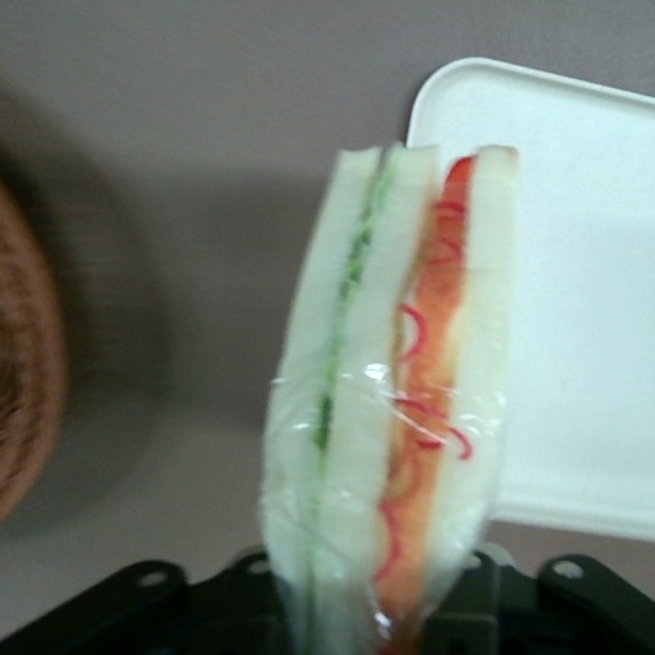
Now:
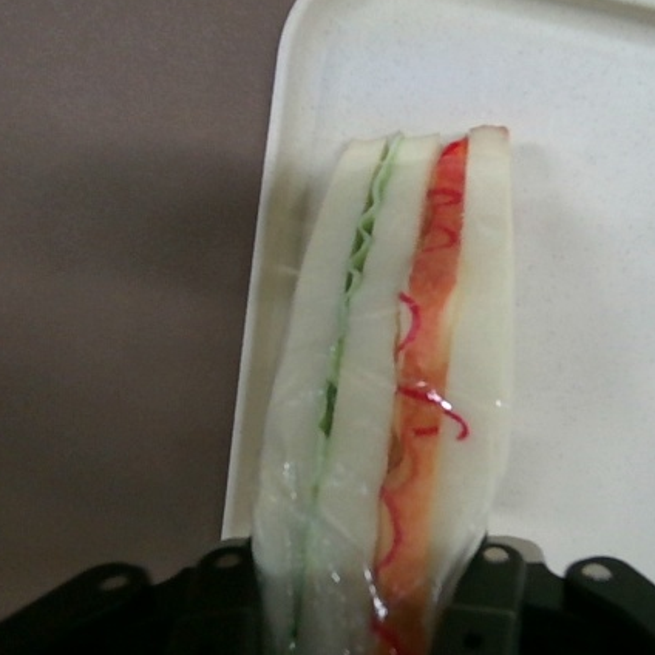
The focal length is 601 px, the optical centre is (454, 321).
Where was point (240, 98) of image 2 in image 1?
[395, 139]
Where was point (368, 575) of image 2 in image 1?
moved
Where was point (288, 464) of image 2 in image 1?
moved
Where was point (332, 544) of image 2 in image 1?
moved
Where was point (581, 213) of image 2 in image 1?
[582, 204]
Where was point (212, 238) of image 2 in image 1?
hidden
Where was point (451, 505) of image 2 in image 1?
moved
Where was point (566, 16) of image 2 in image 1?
[576, 99]
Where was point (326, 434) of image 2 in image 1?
moved
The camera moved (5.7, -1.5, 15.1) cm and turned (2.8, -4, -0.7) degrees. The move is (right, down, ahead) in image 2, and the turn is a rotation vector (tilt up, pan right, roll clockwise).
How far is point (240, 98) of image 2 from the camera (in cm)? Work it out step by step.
Match in image 1: (395, 139)
Lens distortion: small
Without the rotation = (395, 139) rotated by (-2.8, 4, 0.7) degrees = (440, 171)
Disparity in x = 440 - 240 = 200 px
Pixels from centre = 440 - 454 = -14 px
Depth = (focal length × move right - pixels from centre × move ahead) / disparity = (601 × 5.7 - (-14) × 15.1) / 200 = (3425.7 - (-211.4)) / 200 = 3637.1 / 200 = 18.2 cm
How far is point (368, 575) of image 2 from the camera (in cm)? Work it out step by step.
Match in image 1: it moved, so can't triangulate
Depth by eye ≈ 10.0 cm
